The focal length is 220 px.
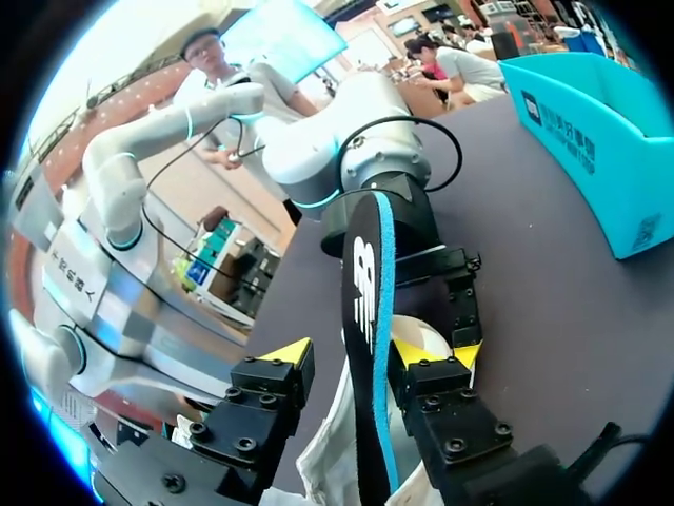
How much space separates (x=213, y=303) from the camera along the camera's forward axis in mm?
1524

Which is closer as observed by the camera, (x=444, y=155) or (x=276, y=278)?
(x=444, y=155)

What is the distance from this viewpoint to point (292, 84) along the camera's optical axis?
78.7 centimetres

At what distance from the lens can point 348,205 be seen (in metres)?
0.143

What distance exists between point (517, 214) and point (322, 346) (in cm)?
32.2

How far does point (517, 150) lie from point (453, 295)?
32.5cm

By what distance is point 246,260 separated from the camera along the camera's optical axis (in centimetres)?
198.7

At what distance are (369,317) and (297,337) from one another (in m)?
0.288

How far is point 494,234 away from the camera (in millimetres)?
232

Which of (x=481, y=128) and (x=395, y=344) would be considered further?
(x=481, y=128)

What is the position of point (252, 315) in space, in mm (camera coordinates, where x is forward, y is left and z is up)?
(1804, 891, -503)

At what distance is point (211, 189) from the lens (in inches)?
92.44

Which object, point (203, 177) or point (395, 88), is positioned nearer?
point (395, 88)

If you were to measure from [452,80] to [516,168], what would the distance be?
151.0cm

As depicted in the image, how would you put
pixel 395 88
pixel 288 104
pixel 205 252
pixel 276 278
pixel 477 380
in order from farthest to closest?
pixel 205 252 > pixel 288 104 > pixel 276 278 > pixel 395 88 > pixel 477 380

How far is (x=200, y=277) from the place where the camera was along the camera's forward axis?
58.08 inches

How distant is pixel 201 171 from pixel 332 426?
10.263 ft

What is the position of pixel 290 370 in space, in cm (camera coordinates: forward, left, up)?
(7.9, 2.5, -4.5)

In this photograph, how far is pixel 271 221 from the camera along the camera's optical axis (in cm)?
301.6

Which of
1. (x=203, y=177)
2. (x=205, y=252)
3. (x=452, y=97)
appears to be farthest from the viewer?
(x=203, y=177)

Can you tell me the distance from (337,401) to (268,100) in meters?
1.002

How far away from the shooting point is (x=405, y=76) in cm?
203.9

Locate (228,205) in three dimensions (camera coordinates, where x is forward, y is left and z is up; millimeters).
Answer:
(2537, 1628, 716)
